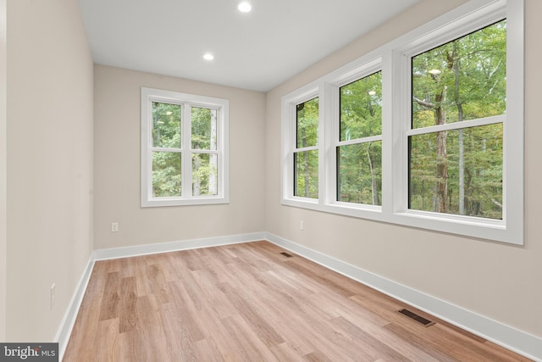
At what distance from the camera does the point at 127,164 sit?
3.82 m

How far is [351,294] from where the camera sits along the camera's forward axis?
2.62m

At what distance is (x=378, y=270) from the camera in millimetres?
2744

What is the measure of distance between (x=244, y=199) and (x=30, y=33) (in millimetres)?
3637

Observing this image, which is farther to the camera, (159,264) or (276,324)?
(159,264)

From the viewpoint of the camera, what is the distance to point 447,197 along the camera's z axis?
233cm

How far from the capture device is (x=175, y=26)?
274 cm

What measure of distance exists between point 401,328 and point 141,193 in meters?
3.47

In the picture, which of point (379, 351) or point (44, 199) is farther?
point (379, 351)

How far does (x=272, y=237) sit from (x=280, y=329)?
2627 mm

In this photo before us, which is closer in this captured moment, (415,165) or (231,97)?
(415,165)

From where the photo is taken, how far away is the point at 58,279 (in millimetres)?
1767

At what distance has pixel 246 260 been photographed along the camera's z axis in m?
3.65

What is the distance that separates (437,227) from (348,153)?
1.34 metres

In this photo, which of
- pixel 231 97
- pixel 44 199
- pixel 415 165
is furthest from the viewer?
pixel 231 97

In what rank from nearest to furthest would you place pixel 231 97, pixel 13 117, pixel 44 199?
pixel 13 117
pixel 44 199
pixel 231 97

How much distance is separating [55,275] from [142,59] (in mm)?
2777

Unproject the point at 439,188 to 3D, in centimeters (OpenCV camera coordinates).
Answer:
(144, 7, 239)

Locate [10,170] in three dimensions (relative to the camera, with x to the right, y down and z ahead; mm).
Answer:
(-972, -38, 1039)

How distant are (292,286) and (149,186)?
8.28 feet

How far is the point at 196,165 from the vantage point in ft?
14.4

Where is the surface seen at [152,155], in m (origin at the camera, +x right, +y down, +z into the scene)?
(-1.74, -0.37, 4.07)

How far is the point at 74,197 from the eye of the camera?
2312 millimetres
